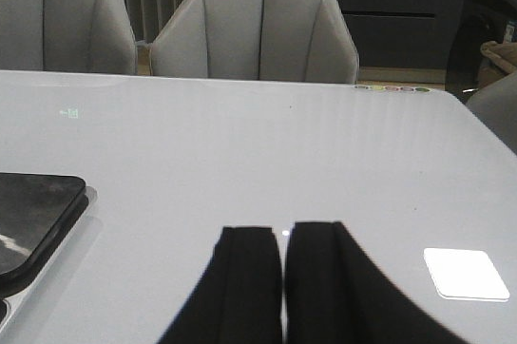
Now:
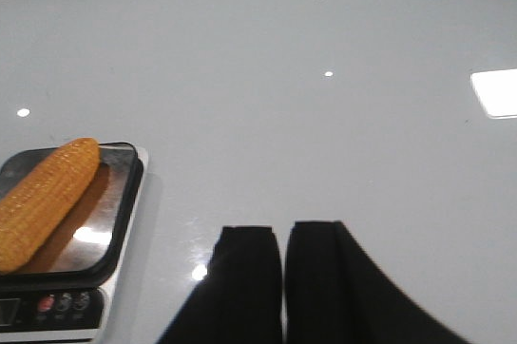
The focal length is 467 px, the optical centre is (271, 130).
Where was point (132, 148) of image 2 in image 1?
[82, 181]
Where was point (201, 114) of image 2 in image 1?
[158, 174]
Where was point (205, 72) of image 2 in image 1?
[171, 144]
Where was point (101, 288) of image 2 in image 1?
[6, 300]
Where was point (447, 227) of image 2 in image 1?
hidden
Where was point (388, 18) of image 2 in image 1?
[349, 128]
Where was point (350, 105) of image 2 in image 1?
[307, 185]
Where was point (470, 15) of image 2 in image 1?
[423, 136]
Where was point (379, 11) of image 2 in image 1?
[342, 123]
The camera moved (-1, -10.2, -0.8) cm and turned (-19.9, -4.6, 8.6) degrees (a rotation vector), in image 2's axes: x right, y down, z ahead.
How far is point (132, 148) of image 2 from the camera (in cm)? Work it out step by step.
Match in image 1: (82, 181)
Lens distortion: small
Corrected for the turn = (82, 181) rotated by (19.9, 4.6, -8.6) degrees = (120, 43)
Parallax in y = 43 − 148 = -105 px
Pixels from centre = 43 − 130 = -87 px
Depth = (focal length × move down − pixels from centre × move ahead) / parallax = (467 × (-10.2) − (-87) × (-0.8)) / (-105) = (-4763.4 − 69.6) / (-105) = -4833 / (-105) = 46.0 cm
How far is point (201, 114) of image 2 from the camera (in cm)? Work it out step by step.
Match in image 1: (158, 174)
Lens distortion: small
Corrected for the turn = (158, 174) rotated by (19.9, 4.6, -8.6) degrees = (191, 24)
Parallax in y = 24 − 114 = -90 px
Pixels from centre = 24 − 130 = -106 px
Depth = (focal length × move down − pixels from centre × move ahead) / parallax = (467 × (-10.2) − (-106) × (-0.8)) / (-90) = (-4763.4 − 84.8) / (-90) = -4848.2 / (-90) = 53.9 cm
